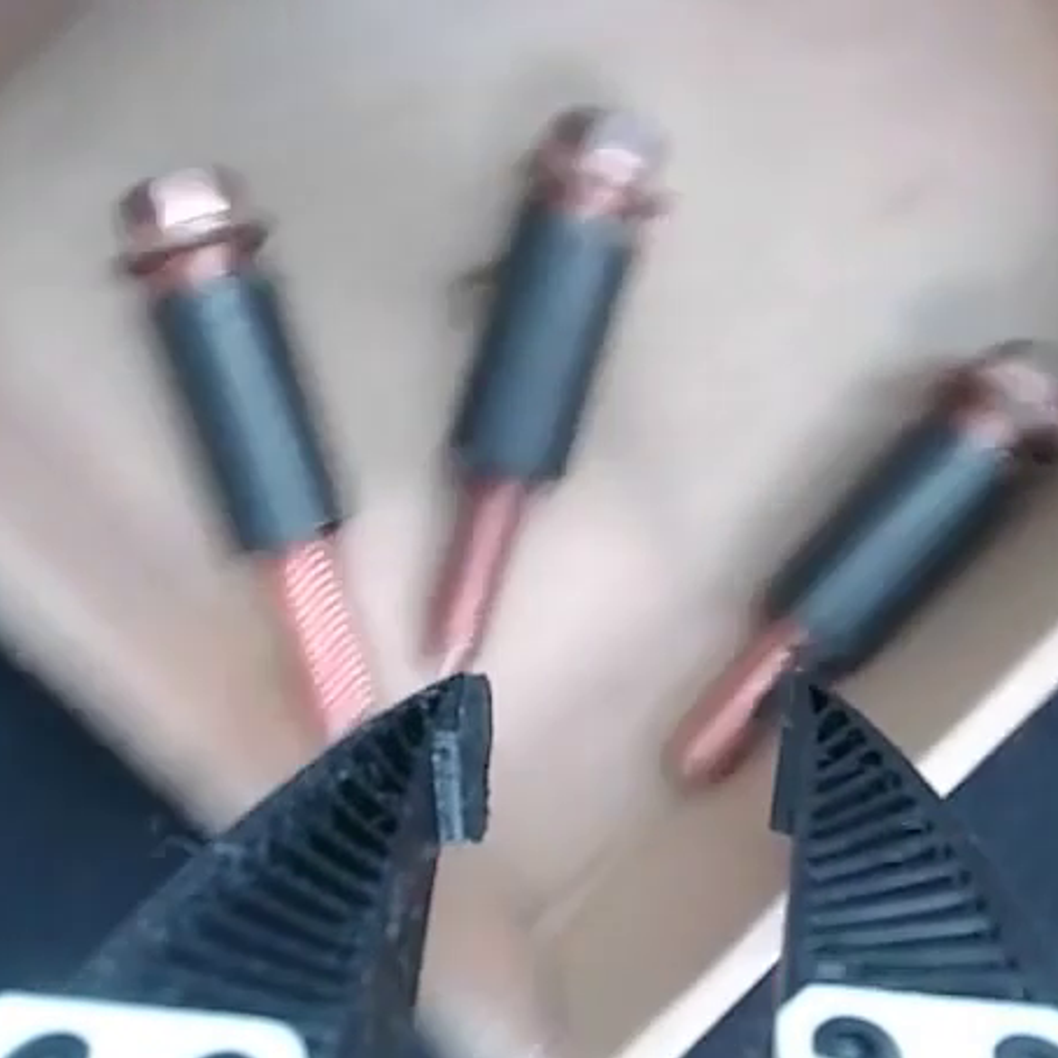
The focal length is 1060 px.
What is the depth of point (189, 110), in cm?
16.0
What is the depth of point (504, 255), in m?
0.162
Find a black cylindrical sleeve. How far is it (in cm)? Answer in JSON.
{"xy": [224, 336], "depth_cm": 15.5}
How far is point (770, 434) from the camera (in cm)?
17.1
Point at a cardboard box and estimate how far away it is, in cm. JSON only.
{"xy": [917, 185], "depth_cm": 16.8}
